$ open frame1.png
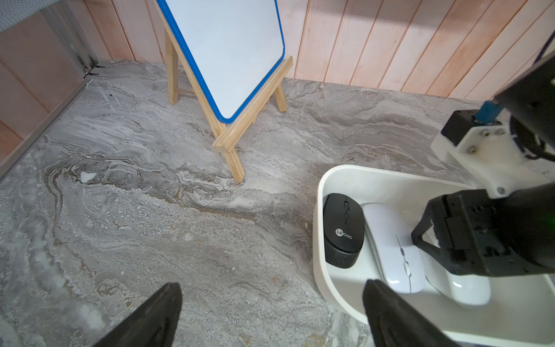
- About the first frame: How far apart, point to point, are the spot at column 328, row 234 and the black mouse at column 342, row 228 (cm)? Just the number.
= 1.9
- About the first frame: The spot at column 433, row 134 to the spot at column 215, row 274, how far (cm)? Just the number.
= 48.0
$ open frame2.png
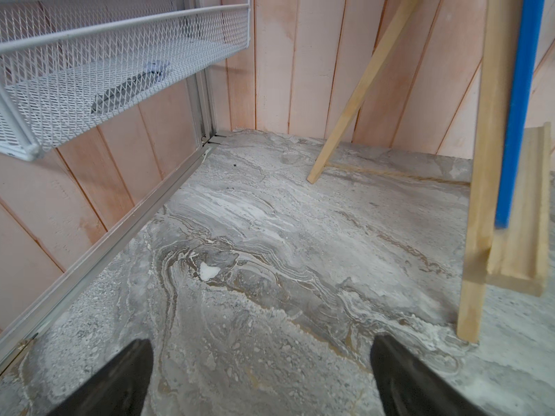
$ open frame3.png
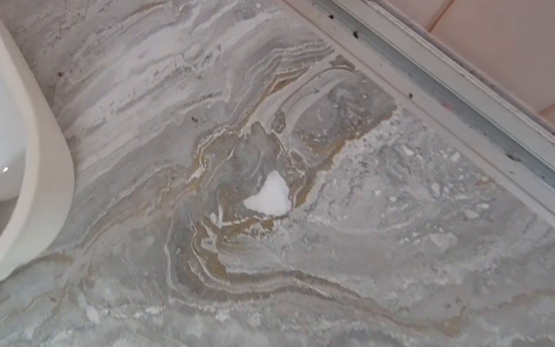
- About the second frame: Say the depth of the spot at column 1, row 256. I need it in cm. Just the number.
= 20.0
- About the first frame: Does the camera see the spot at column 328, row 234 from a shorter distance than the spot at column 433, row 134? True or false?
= True.
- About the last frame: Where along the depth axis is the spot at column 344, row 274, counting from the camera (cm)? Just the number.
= 21.3
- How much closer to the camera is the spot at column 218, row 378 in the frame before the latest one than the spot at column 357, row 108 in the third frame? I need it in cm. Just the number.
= 6.5
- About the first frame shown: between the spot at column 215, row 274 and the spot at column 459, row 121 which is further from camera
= spot at column 215, row 274
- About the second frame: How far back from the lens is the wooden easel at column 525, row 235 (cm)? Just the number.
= 14.9
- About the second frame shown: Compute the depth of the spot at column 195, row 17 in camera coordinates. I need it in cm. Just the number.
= 21.3
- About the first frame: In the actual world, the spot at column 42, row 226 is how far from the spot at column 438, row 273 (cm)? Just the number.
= 50.1
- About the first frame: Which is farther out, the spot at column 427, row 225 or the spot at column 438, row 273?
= spot at column 438, row 273
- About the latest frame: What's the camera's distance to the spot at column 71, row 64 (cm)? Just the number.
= 22.4
